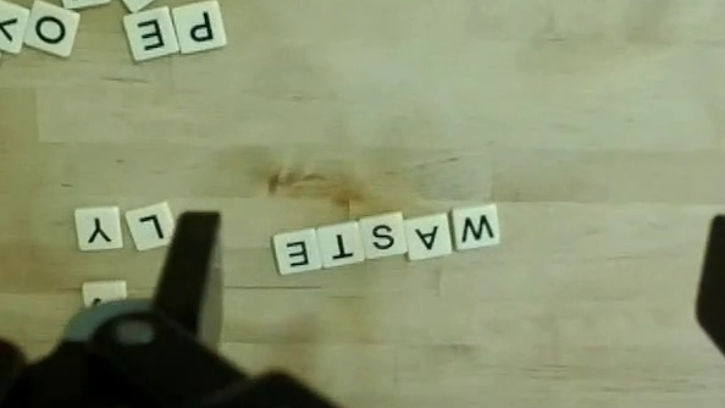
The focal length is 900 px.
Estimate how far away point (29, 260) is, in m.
0.389
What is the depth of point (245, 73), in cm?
36.4
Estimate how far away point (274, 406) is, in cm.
9.3
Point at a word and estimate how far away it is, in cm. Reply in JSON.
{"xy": [377, 237], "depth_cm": 38.4}
